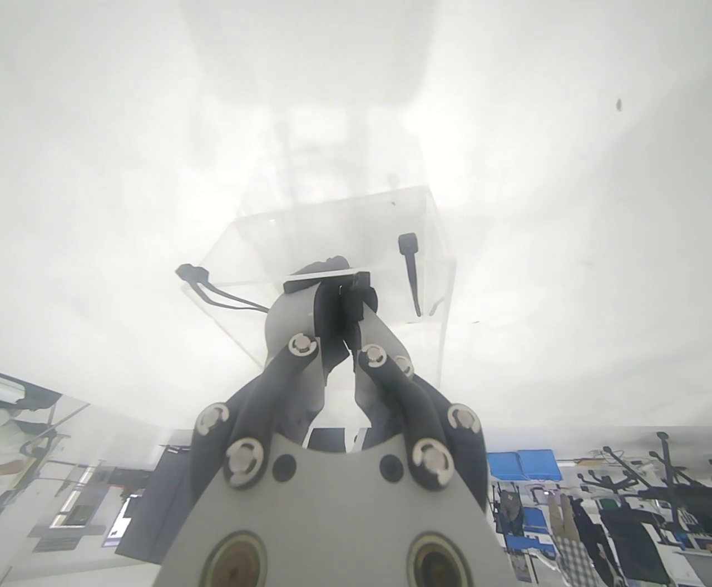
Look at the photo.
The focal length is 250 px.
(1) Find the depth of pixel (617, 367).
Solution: Pixel (617, 367) is at a depth of 0.178 meters.
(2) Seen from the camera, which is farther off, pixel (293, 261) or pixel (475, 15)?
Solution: Checking pixel (293, 261) against pixel (475, 15), the farther from the camera turns out to be pixel (293, 261).
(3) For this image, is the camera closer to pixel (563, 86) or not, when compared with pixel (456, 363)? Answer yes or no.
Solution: Yes
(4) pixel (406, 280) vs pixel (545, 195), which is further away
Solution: Between pixel (406, 280) and pixel (545, 195), the more distant from the lens is pixel (406, 280).
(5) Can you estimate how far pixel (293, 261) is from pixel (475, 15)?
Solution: The real-world distance between pixel (475, 15) and pixel (293, 261) is approximately 0.107 meters.
